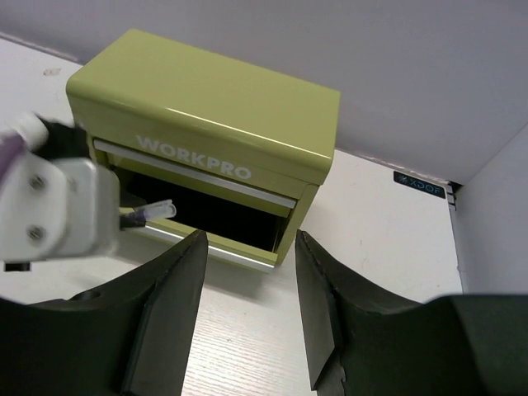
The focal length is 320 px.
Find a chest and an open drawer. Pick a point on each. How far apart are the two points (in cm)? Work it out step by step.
Chest: at (207, 107), depth ≈ 33.0 cm
Open drawer: at (215, 219), depth ≈ 46.7 cm
Difference in the image plane ≈ 12.1 cm
Depth difference = 46.7 - 33.0 = 13.7 cm
Distance = √(difference in the image plane² + depth difference²) = √(12.1² + 13.7²) = 18.3 cm
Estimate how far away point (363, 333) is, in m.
0.05
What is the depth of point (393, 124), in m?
0.63
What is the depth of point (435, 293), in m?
0.49
